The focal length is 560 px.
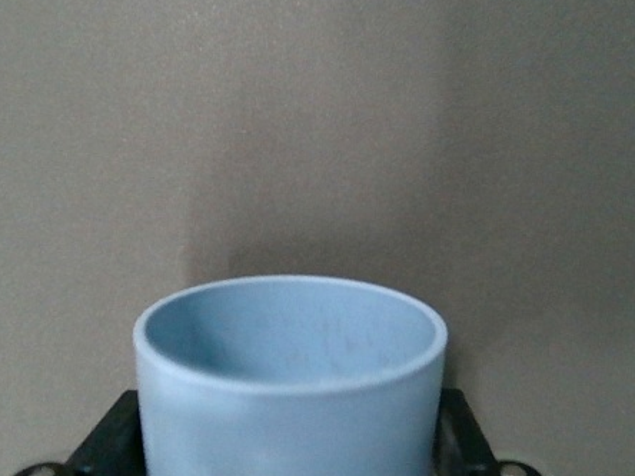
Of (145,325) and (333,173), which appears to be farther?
(333,173)

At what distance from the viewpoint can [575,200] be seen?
0.576 ft

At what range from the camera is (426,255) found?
179mm

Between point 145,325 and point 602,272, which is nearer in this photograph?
point 145,325

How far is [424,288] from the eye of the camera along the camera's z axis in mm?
180

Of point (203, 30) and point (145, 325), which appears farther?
point (203, 30)

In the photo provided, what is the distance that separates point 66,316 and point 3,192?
49 millimetres

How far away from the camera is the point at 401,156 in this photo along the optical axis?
17.9 centimetres

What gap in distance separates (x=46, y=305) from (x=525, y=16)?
7.35 inches

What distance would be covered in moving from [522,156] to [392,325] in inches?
2.75

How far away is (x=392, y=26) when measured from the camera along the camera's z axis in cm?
17.8

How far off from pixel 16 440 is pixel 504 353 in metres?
0.169

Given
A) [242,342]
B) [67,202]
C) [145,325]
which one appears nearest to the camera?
[145,325]

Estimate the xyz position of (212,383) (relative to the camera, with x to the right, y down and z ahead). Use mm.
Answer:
(-21, 30, 113)

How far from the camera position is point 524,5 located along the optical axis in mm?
174

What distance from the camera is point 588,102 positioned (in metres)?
0.174

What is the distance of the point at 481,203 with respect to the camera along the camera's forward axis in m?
0.178

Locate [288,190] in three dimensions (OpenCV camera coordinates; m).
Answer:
(-0.010, -0.016, 0.183)

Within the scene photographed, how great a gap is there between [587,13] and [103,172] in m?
0.167

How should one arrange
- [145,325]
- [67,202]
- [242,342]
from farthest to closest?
1. [67,202]
2. [242,342]
3. [145,325]

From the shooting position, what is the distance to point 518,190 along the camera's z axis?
17.7 cm

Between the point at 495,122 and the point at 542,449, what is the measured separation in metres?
0.106

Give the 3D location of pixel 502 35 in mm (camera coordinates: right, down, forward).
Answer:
(60, -65, 175)
